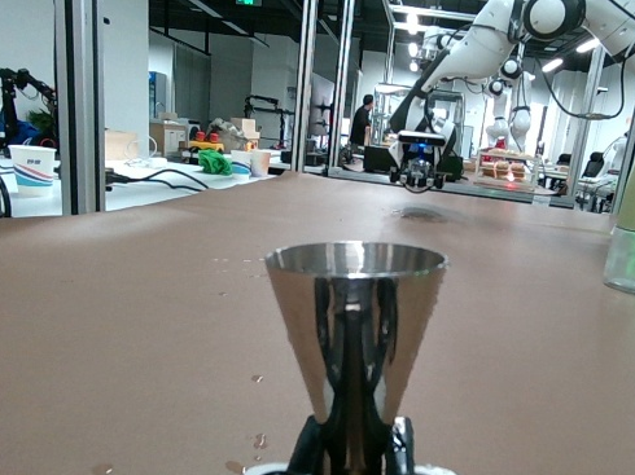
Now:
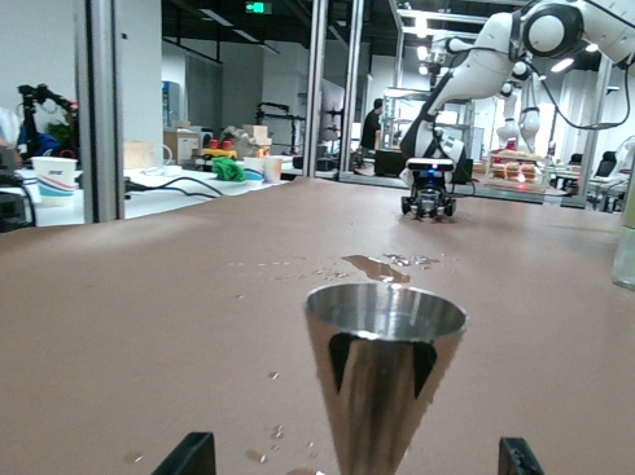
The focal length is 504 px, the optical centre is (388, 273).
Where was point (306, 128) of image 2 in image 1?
[295, 122]
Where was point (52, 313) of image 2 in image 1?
[23, 310]
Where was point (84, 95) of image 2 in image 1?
[63, 79]
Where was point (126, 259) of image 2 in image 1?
[105, 253]
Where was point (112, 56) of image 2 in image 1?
[93, 40]
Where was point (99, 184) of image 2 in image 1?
[78, 174]
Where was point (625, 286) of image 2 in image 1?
[616, 288]
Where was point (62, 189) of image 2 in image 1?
[41, 179]
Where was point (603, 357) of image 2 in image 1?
[597, 362]
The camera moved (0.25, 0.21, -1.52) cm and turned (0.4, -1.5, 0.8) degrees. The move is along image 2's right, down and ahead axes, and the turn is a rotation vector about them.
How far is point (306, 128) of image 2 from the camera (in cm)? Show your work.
Match in image 1: (295, 122)
Lens distortion: small
Without the rotation = (295, 122) rotated by (-0.4, 1.5, -0.8) degrees = (307, 128)
Shift in x = 307 - 306 = 1 px, too small to triangulate
Depth by eye ≈ 180.4 cm
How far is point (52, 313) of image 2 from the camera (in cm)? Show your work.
Match in image 1: (23, 310)
Lens distortion: small
Without the rotation = (23, 310) rotated by (-0.4, 1.5, -0.8) degrees = (43, 318)
Shift in x = 43 - 52 = -9 px, too small to triangulate
Depth by eye ≈ 41.2 cm
